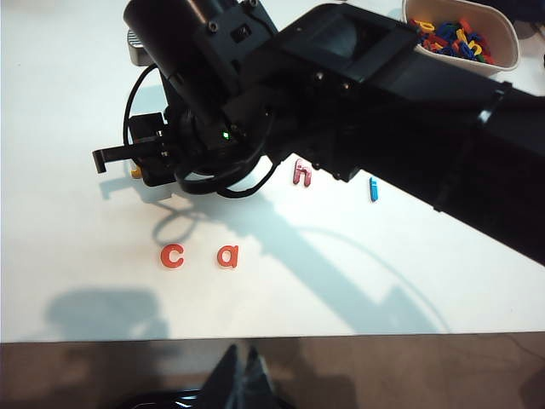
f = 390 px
Measured at the fingertips, my distance to the orange-red letter at (x=167, y=262) is thirty-two centimetres.
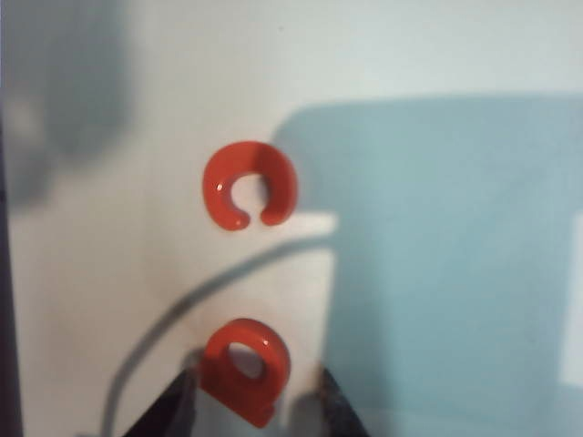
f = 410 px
Measured at the fingertips, my distance to the small orange-red rounded letter magnet at (x=251, y=396) is one centimetre.
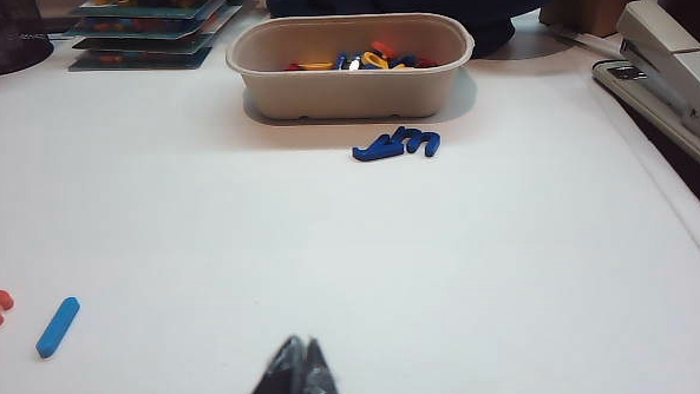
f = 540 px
Measured at the fingertips, my distance to the stapler at (x=669, y=79) is thirty-seven centimetres.
